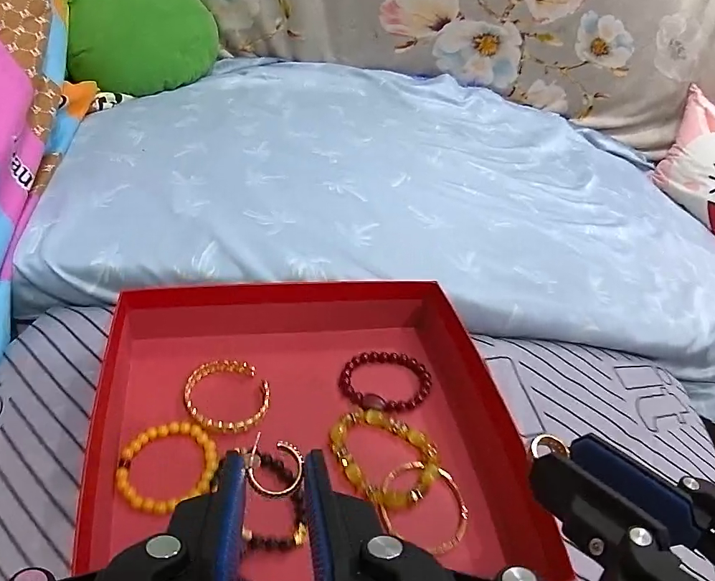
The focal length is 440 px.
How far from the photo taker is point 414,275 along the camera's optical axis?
1.218ft

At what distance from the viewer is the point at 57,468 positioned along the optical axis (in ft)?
0.682

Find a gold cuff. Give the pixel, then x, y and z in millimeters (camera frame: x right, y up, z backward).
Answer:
[228, 395], at (-85, -70, -279)

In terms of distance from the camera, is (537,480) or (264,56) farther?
(264,56)

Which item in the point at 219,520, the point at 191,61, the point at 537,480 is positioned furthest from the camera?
the point at 191,61

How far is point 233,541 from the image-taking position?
7.5 centimetres

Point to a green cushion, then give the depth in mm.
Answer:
(144, 36), 675 mm

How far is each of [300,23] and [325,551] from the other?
1045mm

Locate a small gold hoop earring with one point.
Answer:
(277, 470)

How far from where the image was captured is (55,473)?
0.670ft

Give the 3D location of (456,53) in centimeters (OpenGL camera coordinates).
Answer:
(26.1, 57.3, -94.6)

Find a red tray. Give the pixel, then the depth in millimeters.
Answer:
(101,456), 196 millimeters

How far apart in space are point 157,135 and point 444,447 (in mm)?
525

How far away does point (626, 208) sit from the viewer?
68.4cm

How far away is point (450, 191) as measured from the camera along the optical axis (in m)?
0.521

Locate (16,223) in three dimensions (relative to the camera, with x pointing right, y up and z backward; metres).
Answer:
(-0.308, 0.074, -0.316)

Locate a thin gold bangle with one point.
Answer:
(424, 506)

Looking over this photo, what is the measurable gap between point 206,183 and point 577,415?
1.357 feet

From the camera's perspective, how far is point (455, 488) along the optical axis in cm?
25.3

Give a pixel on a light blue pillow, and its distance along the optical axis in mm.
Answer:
(381, 191), 485 mm

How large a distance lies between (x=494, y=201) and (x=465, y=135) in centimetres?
27.2

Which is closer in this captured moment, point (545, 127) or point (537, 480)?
point (537, 480)

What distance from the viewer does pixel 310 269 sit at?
0.346 metres
